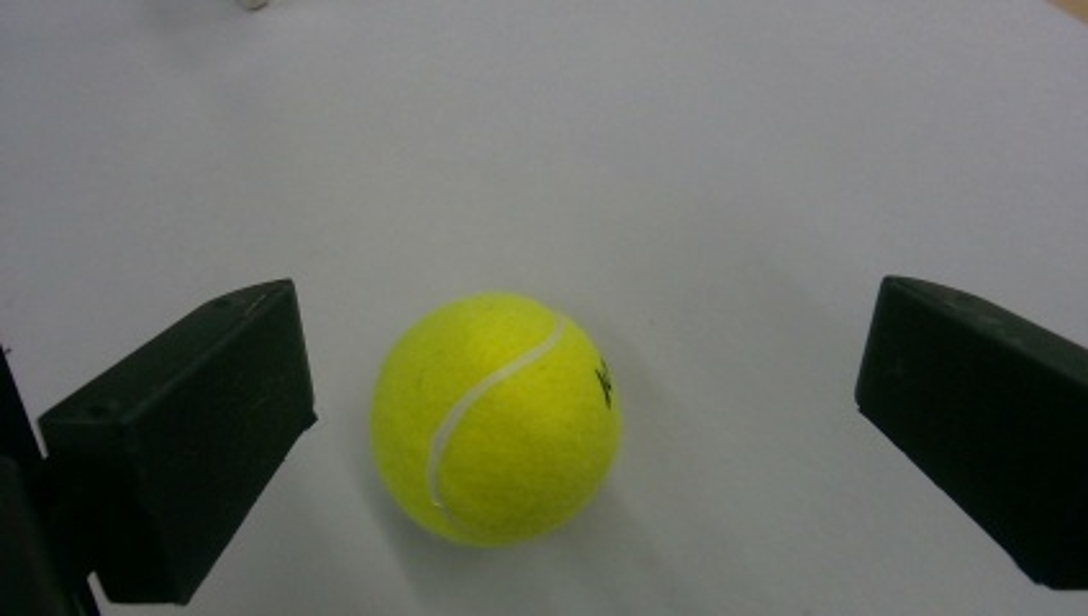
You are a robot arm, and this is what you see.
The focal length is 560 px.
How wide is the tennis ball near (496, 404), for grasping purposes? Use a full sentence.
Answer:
The estimated width of the tennis ball near (496, 404) is 6.0 centimeters.
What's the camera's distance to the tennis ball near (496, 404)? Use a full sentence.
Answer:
The distance between the lens and the tennis ball near (496, 404) is 12.3 centimeters.
